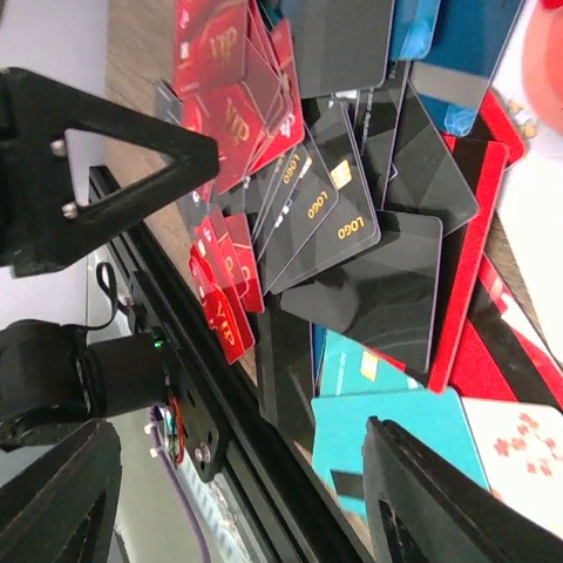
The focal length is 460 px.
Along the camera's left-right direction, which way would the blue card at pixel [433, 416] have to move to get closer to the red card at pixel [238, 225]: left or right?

left

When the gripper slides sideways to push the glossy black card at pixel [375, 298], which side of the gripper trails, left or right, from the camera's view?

left

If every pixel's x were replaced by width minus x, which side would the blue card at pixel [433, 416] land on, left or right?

left

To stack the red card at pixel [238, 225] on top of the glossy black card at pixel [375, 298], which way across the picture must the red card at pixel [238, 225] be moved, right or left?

right

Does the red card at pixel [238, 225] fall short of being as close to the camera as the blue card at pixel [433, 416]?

yes

